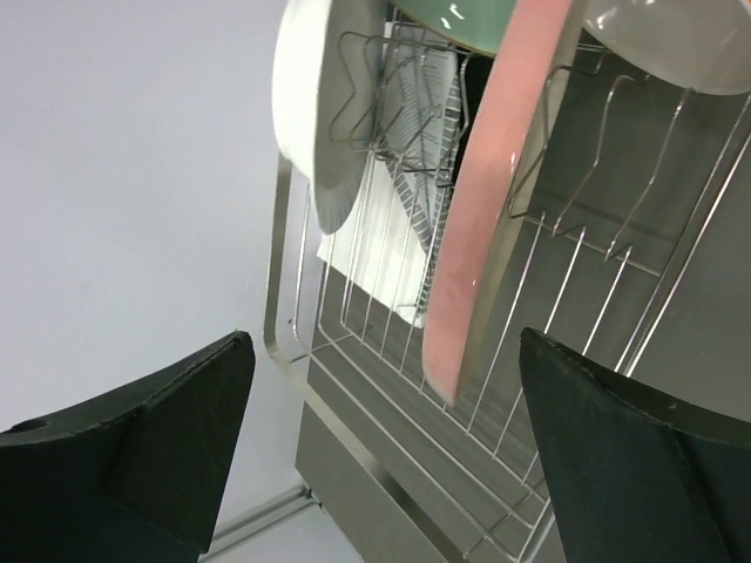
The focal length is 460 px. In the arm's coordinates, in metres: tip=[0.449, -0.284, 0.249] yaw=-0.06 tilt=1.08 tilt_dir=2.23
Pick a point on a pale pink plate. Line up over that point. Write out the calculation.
Pale pink plate: at (520, 70)
Spot straight below the gripper: (438, 329)
Gap right in the image ≈ 0.029 m
Gap up in the image ≈ 0.081 m
Image right, in the arm's axes = (cos(yaw), sin(yaw)) = (cos(-0.06), sin(-0.06)) = (0.998, -0.060)
Image up, in the arm's axes = (-sin(yaw), cos(yaw)) = (0.060, 0.998)
Move = gap right * image right + gap up * image up = 0.029 * (0.998, -0.060) + 0.081 * (0.060, 0.998) = (0.034, 0.079) m
Target = tip + move = (0.449, -0.284) + (0.034, 0.079) = (0.483, -0.205) m
Distance to move = sqrt(0.034^2 + 0.079^2) = 0.086 m
Lined up to begin with (within 0.02 m)? 0.086 >= 0.02, so no
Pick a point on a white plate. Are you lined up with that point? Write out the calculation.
White plate: at (324, 81)
Spot straight below the gripper: (438, 329)
Gap right in the image ≈ -0.109 m
Gap up in the image ≈ 0.113 m
Image right, in the arm's axes = (cos(yaw), sin(yaw)) = (cos(-0.06), sin(-0.06)) = (0.998, -0.060)
Image up, in the arm's axes = (-sin(yaw), cos(yaw)) = (0.060, 0.998)
Move = gap right * image right + gap up * image up = -0.109 * (0.998, -0.060) + 0.113 * (0.060, 0.998) = (-0.102, 0.119) m
Target = tip + move = (0.449, -0.284) + (-0.102, 0.119) = (0.347, -0.165) m
Distance to move = sqrt((-0.102)^2 + 0.119^2) = 0.157 m
Lined up (within 0.02 m)? 0.157 >= 0.02, so no
